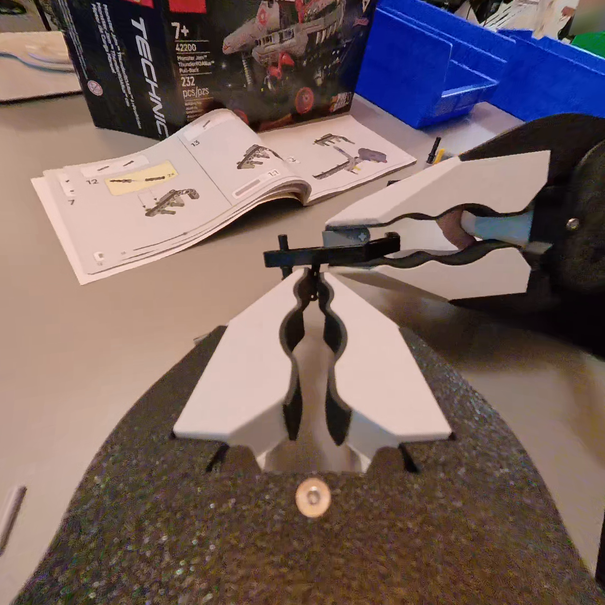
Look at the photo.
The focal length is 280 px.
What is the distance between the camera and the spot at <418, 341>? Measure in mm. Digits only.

89

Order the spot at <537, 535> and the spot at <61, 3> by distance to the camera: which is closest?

spot at <537, 535>

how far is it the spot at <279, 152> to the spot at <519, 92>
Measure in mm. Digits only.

557

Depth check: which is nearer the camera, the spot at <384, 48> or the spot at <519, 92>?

spot at <384, 48>

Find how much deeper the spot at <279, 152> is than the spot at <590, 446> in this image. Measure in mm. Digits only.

141

